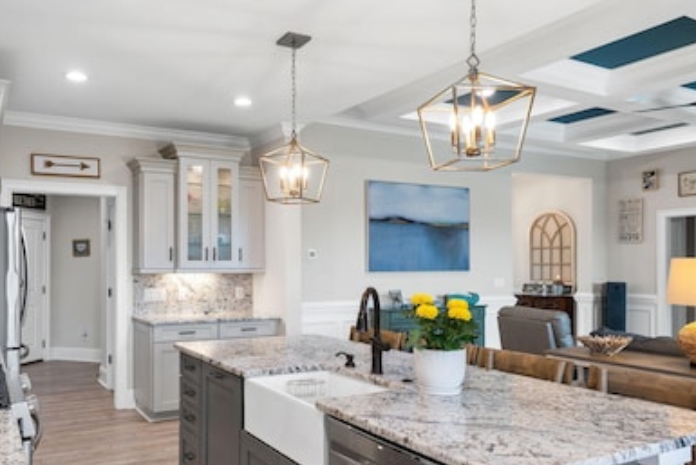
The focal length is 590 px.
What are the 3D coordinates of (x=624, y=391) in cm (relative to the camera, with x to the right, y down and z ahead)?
(112, 66, 259)

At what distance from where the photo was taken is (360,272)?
6109mm

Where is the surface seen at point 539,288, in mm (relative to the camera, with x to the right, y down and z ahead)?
(2620, 798, 8633)

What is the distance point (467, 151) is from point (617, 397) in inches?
43.0

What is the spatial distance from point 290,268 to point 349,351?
95.0 inches

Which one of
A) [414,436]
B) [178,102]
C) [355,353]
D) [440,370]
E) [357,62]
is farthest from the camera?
[178,102]

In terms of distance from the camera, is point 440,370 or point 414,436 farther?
point 440,370

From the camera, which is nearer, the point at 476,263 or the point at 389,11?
the point at 389,11

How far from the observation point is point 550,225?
9.46 m

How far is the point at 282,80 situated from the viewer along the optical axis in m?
4.26

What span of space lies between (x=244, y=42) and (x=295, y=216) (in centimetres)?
225

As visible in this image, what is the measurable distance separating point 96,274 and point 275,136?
3.88 metres

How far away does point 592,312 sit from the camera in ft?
27.3

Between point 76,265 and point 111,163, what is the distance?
3.28m

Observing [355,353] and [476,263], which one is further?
[476,263]

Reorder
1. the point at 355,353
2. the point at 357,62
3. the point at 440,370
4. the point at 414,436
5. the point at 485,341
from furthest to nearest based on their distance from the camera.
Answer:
1. the point at 485,341
2. the point at 357,62
3. the point at 355,353
4. the point at 440,370
5. the point at 414,436

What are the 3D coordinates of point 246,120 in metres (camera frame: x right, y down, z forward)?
(-0.95, -1.03, 5.38)

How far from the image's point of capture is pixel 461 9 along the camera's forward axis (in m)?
3.23

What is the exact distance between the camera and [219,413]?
9.59 ft

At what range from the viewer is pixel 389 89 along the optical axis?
4577mm

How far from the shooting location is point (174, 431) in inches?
185

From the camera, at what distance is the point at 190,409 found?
331cm

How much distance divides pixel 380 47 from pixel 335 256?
8.70ft
